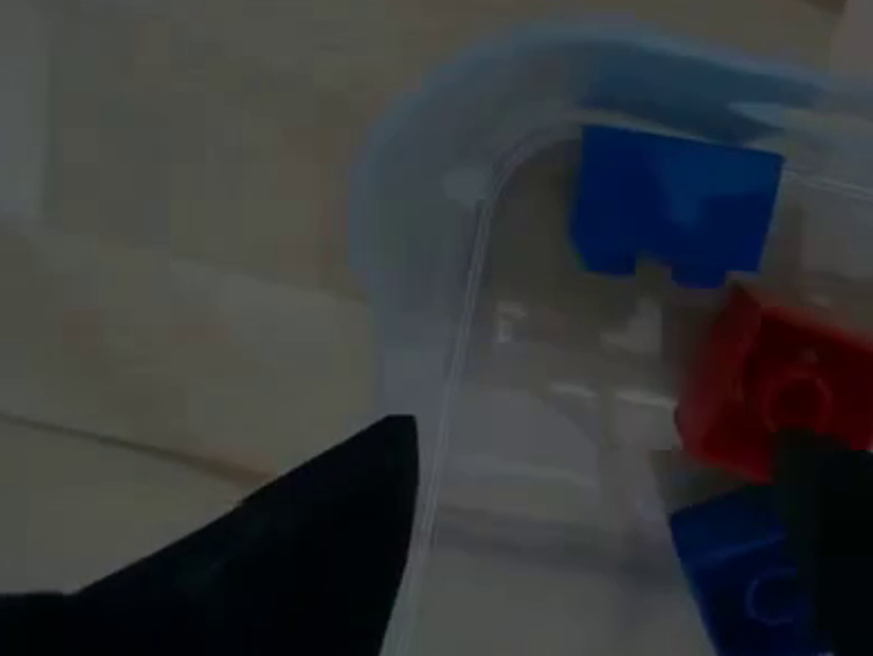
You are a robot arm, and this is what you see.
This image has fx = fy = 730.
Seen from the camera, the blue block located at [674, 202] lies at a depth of 0.121 meters.
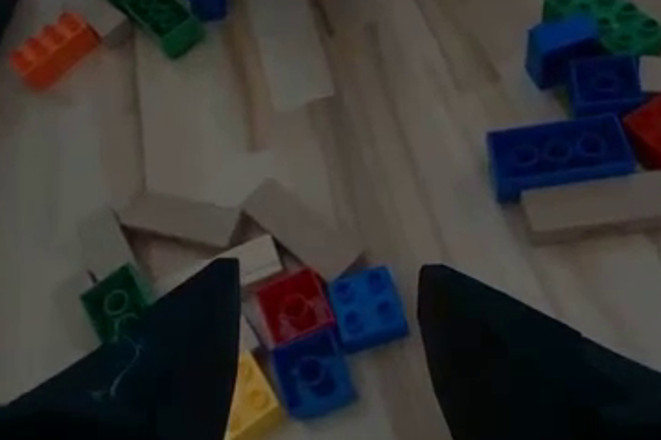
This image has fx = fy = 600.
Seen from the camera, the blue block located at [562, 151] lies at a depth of 0.301 meters.
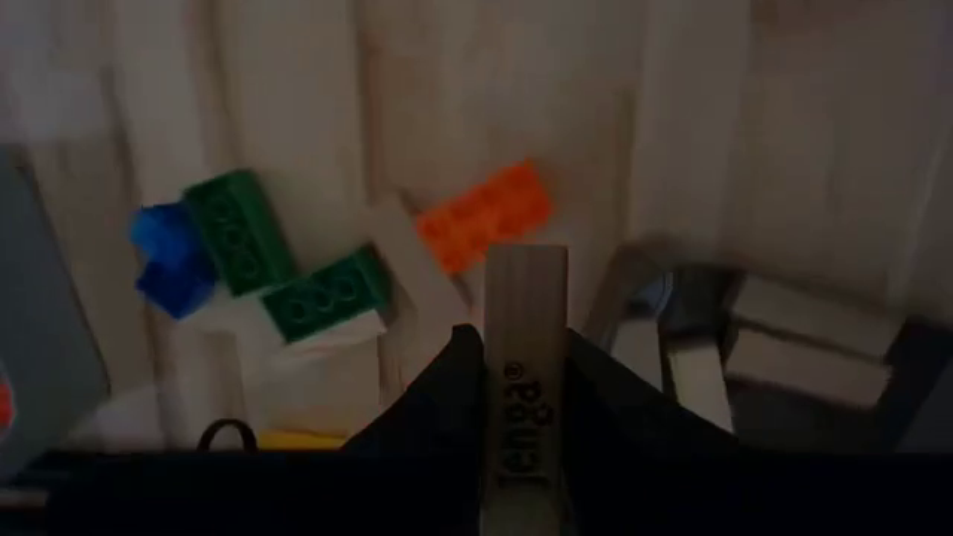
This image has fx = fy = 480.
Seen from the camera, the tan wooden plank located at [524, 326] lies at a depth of 0.092 meters.
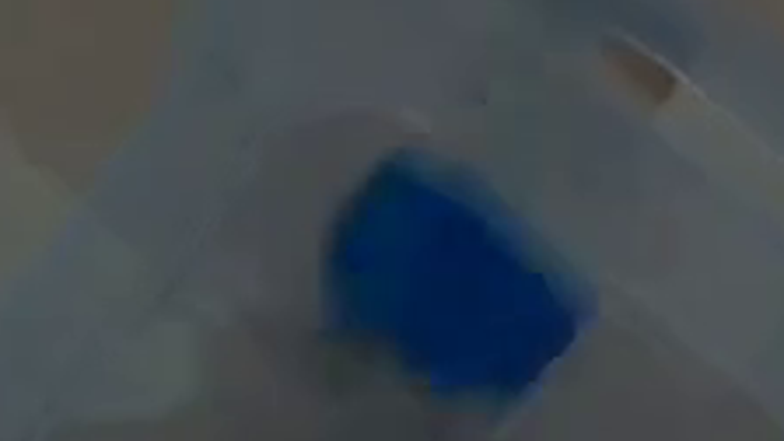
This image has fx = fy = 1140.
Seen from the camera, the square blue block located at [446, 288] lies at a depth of 0.178 meters.
